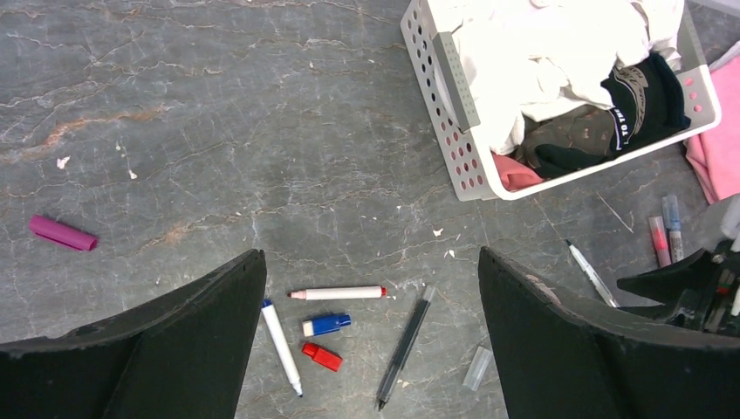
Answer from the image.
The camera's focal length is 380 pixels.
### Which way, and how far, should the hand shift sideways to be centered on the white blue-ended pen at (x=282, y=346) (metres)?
0.075 left

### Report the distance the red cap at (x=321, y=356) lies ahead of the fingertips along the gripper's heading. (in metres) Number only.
0.025

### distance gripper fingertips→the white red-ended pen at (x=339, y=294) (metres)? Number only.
0.187

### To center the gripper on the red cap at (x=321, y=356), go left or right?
left

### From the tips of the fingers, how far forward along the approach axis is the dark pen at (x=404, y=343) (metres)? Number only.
0.044

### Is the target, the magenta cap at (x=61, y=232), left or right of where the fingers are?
left

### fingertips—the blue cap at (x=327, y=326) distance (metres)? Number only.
0.189

